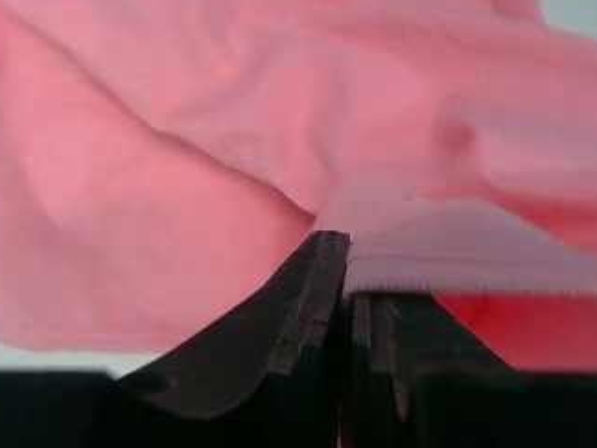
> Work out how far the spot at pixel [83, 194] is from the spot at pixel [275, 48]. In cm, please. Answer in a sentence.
The spot at pixel [275, 48] lies at a distance from the spot at pixel [83, 194] of about 9.1 cm.
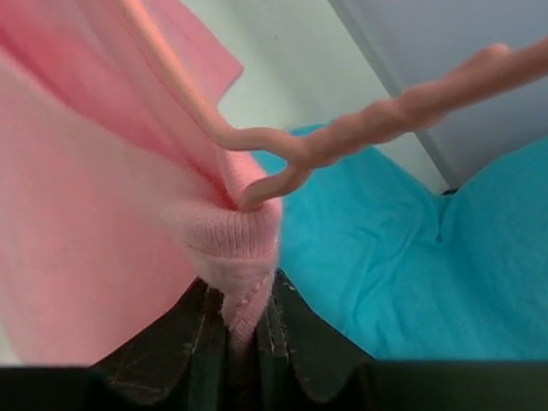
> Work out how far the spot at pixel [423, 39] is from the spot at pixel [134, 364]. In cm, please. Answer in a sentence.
The spot at pixel [134, 364] lies at a distance from the spot at pixel [423, 39] of about 59.9 cm.
